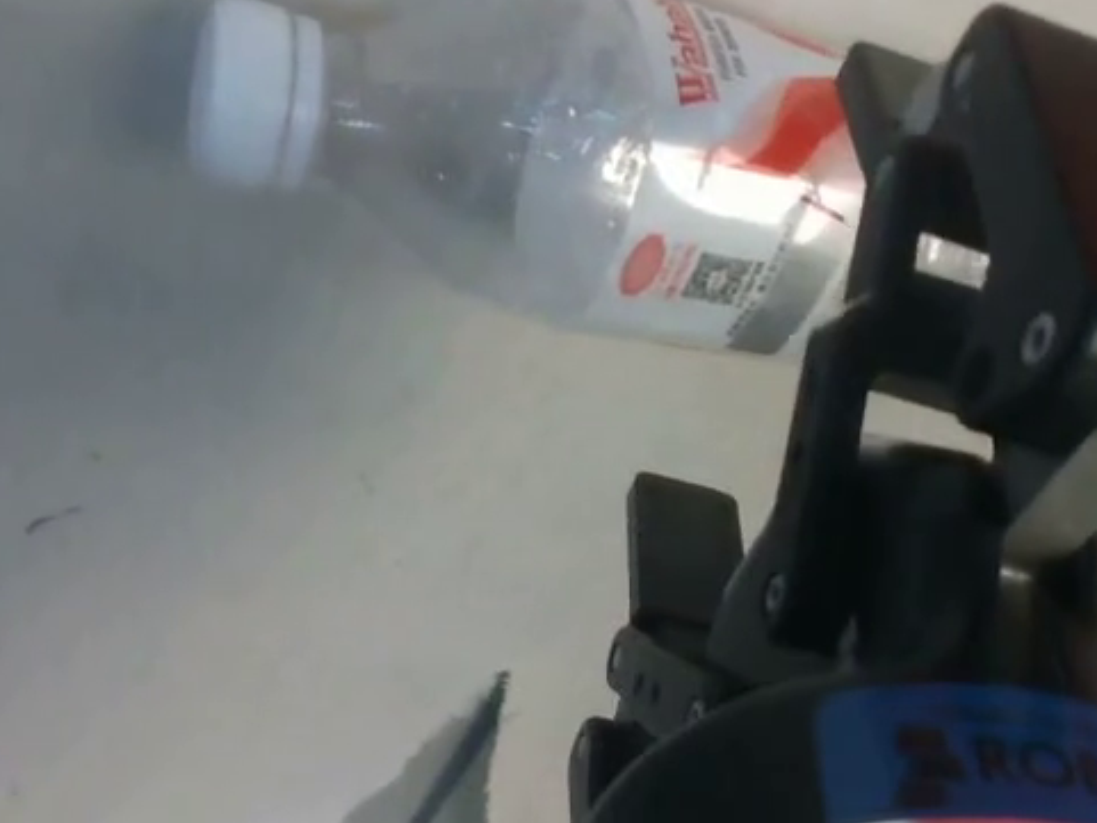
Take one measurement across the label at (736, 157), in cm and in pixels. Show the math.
Physical span ≈ 6.1 cm
Edge pixels: (713, 344), (754, 25)
Span in pixels = √((754 - 713)² + (344 - 25)²) = 322 px
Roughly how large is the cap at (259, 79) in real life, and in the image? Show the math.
Physical span ≈ 3.1 cm
Edge pixels: (251, 184), (266, 3)
Span in pixels = √((266 - 251)² + (184 - 3)²) = 182 px
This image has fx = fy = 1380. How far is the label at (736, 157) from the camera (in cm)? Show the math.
Depth = focal length × physical span / span in pixels = 1380 × 6.1 / 322 = 26.1 cm
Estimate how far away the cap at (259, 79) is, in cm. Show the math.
Depth = focal length × physical span / span in pixels = 1380 × 3.1 / 182 = 23.5 cm
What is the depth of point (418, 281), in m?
0.33
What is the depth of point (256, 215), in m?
0.30
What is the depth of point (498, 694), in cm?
46.0
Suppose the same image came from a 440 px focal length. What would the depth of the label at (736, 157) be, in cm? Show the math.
Depth = focal length × physical span / span in pixels = 440 × 6.1 / 322 = 8.3 cm
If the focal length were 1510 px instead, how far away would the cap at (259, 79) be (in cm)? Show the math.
Depth = focal length × physical span / span in pixels = 1510 × 3.1 / 182 = 25.7 cm
